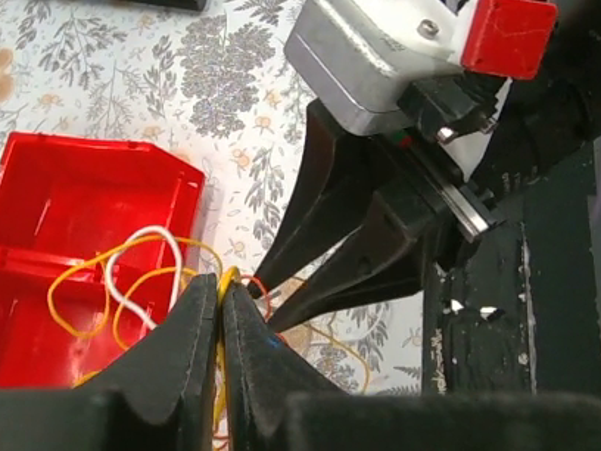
what depth is the surface at <573, 327> at
No need to be exact. Don't use digits.
Fifty-one centimetres.
How much is the distance from the surface at <541, 363> to the surface at <109, 347>? No need to be exact. Don't use digits.
Thirty-seven centimetres.
Between the surface at <68, 133> and the surface at <383, 332>, what's closest to the camera?
The surface at <383, 332>.
Does the surface at <109, 347> or the surface at <416, 118> sit farther from the camera?
The surface at <109, 347>.
From where this photo was taken, how far away is the surface at <59, 329>? No need to be exact. Don't use digits.
Fifty-two centimetres.
